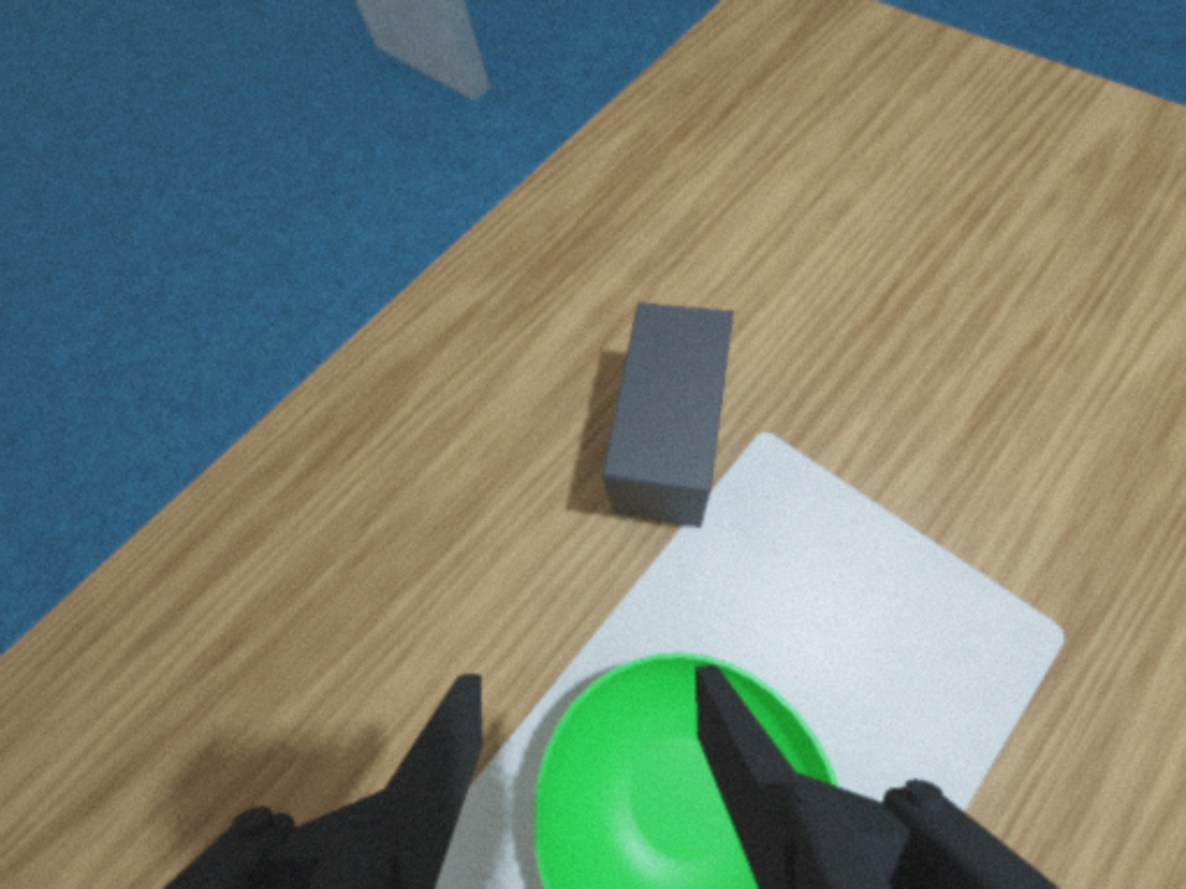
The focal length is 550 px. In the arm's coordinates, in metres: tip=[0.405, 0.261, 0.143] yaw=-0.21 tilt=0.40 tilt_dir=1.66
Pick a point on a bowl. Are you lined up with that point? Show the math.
Bowl: at (652, 781)
Going straight down, the gripper lands at: (635, 684)
Gap right in the image ≈ 0.005 m
Gap up in the image ≈ -0.053 m
Image right, in the arm's axes = (cos(yaw), sin(yaw)) = (cos(-0.21), sin(-0.21)) = (0.978, -0.208)
Image up, in the arm's axes = (-sin(yaw), cos(yaw)) = (0.208, 0.978)
Move = gap right · image right + gap up · image up = 0.005 · (0.978, -0.208) + (-0.053) · (0.208, 0.978) = (-0.006, -0.053) m
Goal = tip + move = (0.405, 0.261) + (-0.006, -0.053) = (0.399, 0.208) m
Distance to move = √((-0.006)² + (-0.053)²) = 0.053 m
Lined up (within 0.02 m)? 0.053 ≥ 0.02, so no
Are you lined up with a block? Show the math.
Block: at (668, 413)
Going straight down, the gripper lands at: (635, 684)
Gap right in the image ≈ 0.032 m
Gap up in the image ≈ 0.149 m
Image right, in the arm's axes = (cos(yaw), sin(yaw)) = (cos(-0.21), sin(-0.21)) = (0.978, -0.208)
Image up, in the arm's axes = (-sin(yaw), cos(yaw)) = (0.208, 0.978)
Move = gap right · image right + gap up · image up = 0.032 · (0.978, -0.208) + 0.149 · (0.208, 0.978) = (0.062, 0.139) m
Goal = tip + move = (0.405, 0.261) + (0.062, 0.139) = (0.467, 0.400) m
Distance to move = √(0.062² + 0.139²) = 0.152 m
Lined up (within 0.02 m)? 0.152 ≥ 0.02, so no
